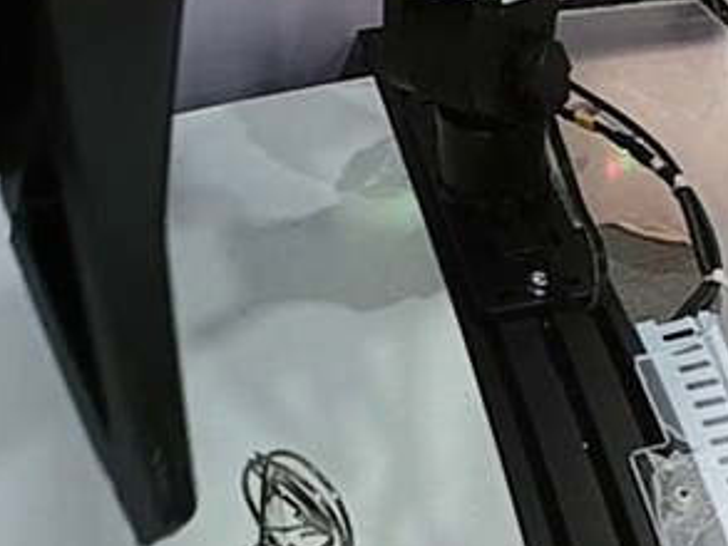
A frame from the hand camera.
Operator: Tell me the distance from the camera to the spot at pixel [324, 224]. (in millimetres)
Robot: 516
Operator: The spot at pixel [557, 130] to the spot at pixel [637, 209], how far? (in millimetres)
Robot: 75
Operator: How far into the scene is the spot at pixel [577, 492], counting from the camera? (in millimetres)
Robot: 376
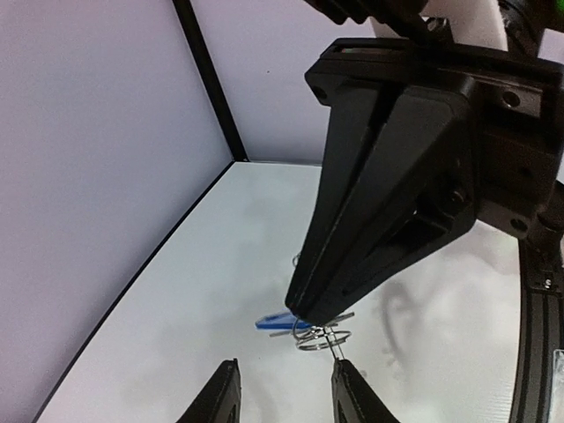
Operator: Tell me the distance from the camera to the spot at pixel [227, 290]. (in millimetres)
Robot: 519
Operator: The spot at pixel [227, 290] to the spot at pixel [382, 30], how far? (in millimetres)
Robot: 485
Operator: How far into the scene is the spot at pixel [22, 300], counting from the camera? (in millimetres)
Robot: 400
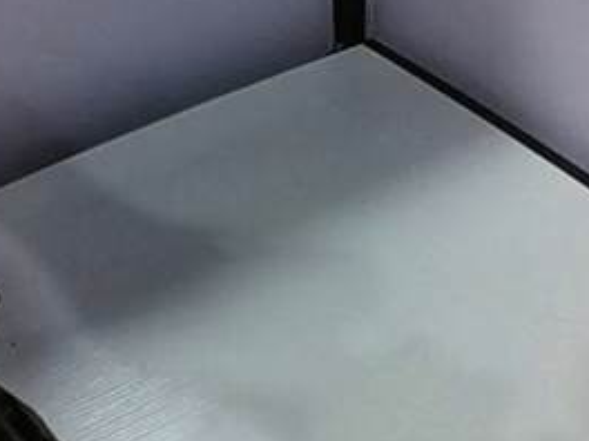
Operator: Tell me the distance from the camera to the spot at pixel [195, 43]. (in millimetres)
Robot: 828
Operator: The spot at pixel [362, 159] to the spot at pixel [246, 148], how far? (in millimetres)
Robot: 113
Operator: How far into the scene is the spot at pixel [349, 87], counting from the camera? (in millimetres)
Robot: 811
